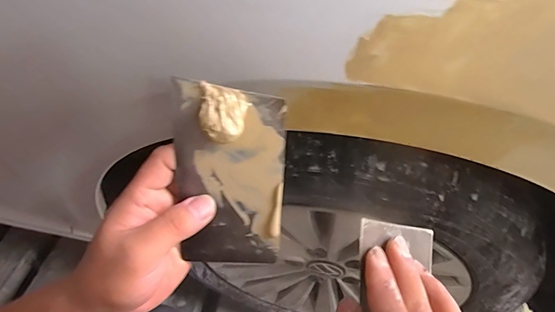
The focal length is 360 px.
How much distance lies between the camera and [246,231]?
267 mm

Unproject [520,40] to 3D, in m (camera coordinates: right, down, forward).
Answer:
(0.156, -0.074, 0.233)

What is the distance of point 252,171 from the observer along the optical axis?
249 millimetres

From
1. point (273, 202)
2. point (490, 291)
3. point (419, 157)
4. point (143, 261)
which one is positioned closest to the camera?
point (143, 261)

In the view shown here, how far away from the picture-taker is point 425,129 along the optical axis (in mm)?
274

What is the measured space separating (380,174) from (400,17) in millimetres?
180

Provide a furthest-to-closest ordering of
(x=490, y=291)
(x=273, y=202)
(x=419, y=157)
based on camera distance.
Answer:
(x=490, y=291) → (x=419, y=157) → (x=273, y=202)

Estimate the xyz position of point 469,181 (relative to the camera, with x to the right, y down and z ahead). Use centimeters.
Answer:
(20.5, 2.7, 38.7)

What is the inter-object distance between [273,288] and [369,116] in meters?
0.520

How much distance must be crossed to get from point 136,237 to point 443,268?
0.419 metres

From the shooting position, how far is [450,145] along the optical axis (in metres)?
0.278

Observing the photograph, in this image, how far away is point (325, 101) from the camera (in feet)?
0.911

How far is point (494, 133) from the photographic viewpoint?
26.4 cm

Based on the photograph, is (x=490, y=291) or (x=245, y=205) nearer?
(x=245, y=205)

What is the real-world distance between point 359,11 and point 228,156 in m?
0.131

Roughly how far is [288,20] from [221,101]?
0.261 ft

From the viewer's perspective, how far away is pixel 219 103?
0.228 metres

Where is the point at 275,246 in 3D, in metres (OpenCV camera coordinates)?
(-0.002, 0.068, 0.272)

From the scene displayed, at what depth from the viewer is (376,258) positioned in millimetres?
232

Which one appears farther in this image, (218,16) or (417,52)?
(218,16)

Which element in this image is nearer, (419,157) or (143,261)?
(143,261)

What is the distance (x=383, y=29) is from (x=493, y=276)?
389 millimetres

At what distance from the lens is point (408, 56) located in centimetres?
24.6
